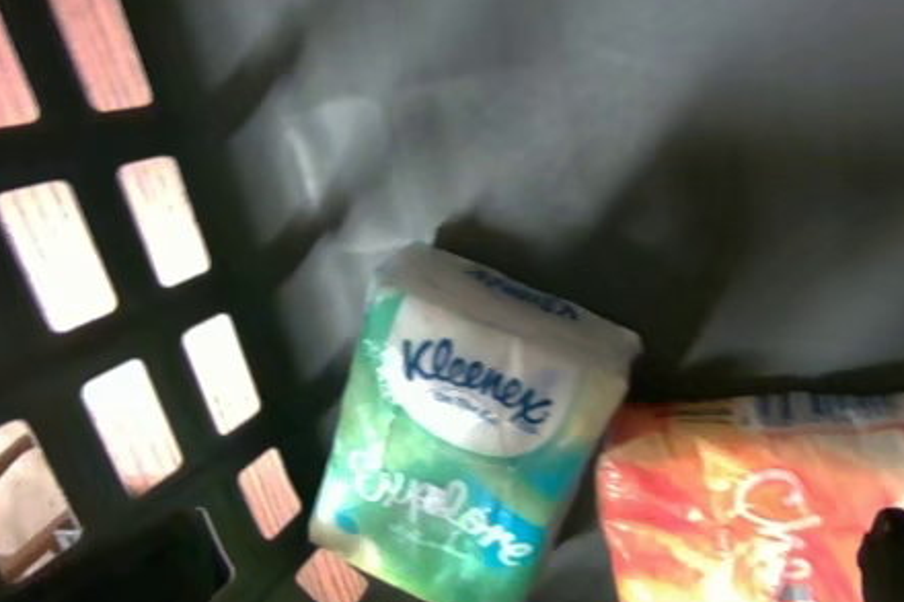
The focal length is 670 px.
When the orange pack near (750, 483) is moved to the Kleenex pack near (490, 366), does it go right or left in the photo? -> left
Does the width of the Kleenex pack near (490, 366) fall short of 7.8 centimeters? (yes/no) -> yes
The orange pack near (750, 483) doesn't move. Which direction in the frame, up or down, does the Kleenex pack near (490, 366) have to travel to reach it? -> down
